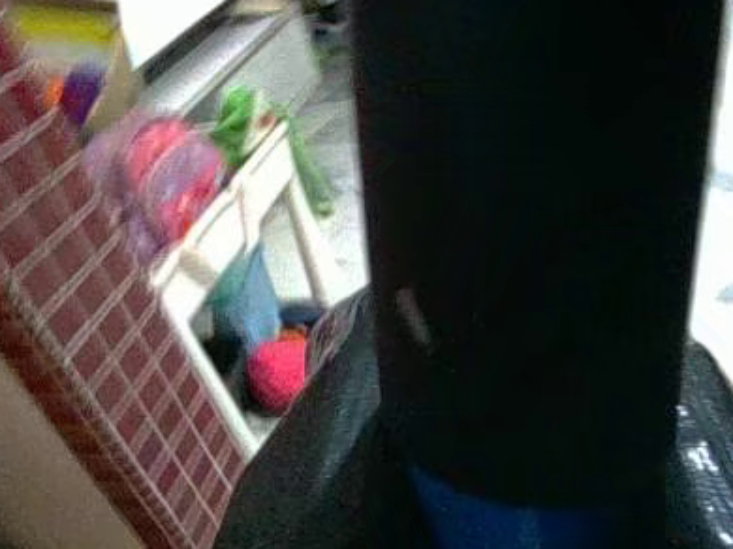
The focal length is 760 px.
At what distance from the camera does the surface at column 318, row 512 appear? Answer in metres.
0.058
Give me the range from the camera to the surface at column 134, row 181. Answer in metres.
1.013
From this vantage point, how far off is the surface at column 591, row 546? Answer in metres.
0.061
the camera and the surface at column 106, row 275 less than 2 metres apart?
yes
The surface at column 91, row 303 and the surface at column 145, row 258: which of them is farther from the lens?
surface at column 145, row 258
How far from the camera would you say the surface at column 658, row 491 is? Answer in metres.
0.060
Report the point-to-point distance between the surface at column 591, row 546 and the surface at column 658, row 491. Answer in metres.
0.007
